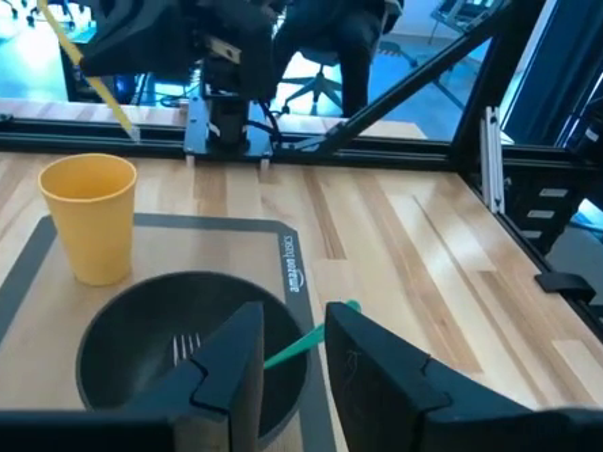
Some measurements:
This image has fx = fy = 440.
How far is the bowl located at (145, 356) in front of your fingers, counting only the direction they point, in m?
approx. 0.198 meters

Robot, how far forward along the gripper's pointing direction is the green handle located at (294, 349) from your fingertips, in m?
approx. 0.161 meters

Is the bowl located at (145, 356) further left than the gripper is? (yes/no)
yes

